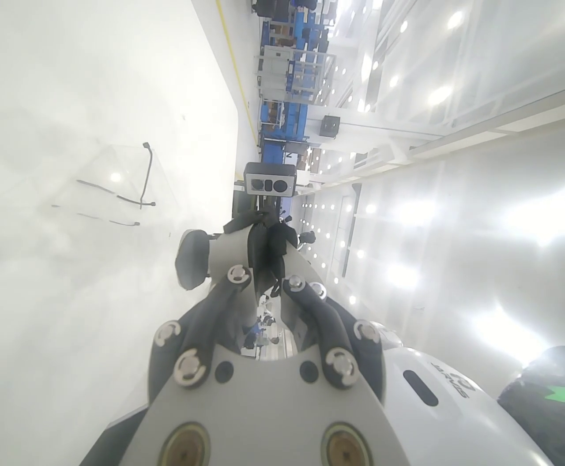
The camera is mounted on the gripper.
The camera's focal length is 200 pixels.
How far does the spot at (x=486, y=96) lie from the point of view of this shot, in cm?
296.4 cm
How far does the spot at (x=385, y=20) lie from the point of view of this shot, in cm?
470.8 cm
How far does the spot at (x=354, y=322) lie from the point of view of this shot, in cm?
8.5 cm
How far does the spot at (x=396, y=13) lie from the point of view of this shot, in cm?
444.0 cm
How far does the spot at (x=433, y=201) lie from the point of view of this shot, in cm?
365.6 cm
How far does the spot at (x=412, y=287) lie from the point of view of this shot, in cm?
380.6 cm
